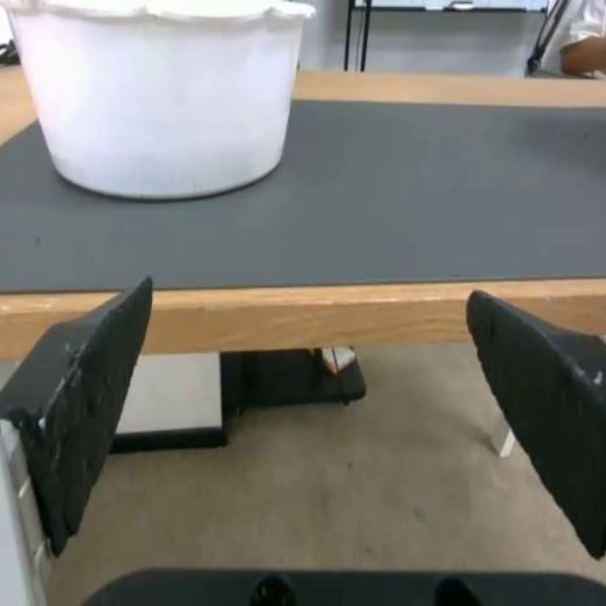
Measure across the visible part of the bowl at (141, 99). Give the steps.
Physical span ≈ 18.6 cm
Opposite edges: (33, 99), (290, 99)
Span in the image = 290 - 33 = 257 px
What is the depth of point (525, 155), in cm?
43.1
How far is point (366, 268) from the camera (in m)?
0.243
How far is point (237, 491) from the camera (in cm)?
106.4
